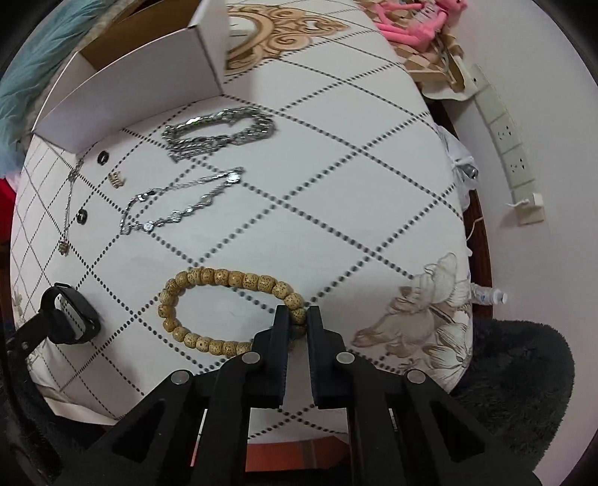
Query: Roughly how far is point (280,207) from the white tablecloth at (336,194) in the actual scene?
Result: 1.4 inches
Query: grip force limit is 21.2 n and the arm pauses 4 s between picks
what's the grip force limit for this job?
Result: 21.2 n
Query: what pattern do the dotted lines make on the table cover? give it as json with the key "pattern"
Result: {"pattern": "diamond grid"}
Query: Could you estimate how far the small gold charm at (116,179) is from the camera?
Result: 5.4 inches
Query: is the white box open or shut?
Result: it's open
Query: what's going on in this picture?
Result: a black two-jawed gripper is at a beaded bracelet on a covered table, with some silver chains, small trinkets and a cardboard box also lying around.
